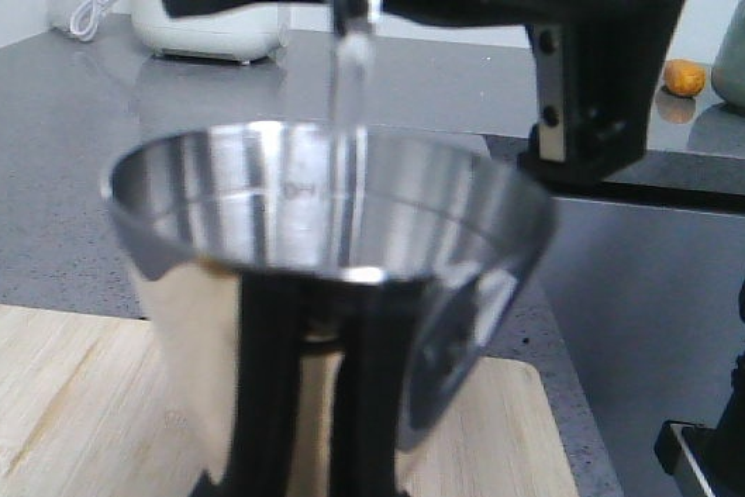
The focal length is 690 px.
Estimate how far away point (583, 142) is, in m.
0.14
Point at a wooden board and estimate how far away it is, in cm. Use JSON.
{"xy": [23, 458], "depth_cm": 25.7}
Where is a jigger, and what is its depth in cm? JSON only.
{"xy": [326, 275], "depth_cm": 6.6}
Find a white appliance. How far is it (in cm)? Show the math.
Pixel: (245, 34)
Edges: (135, 30), (285, 33)
Span in pixels = √((285 - 135)² + (33 - 30)²) = 150 px
True span ≈ 20.3 cm
Distance from the camera = focal length · true span / span in pixels = 690 · 20.3 / 150 = 93.4 cm
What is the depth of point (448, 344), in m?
0.08
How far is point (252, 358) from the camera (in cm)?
7.2
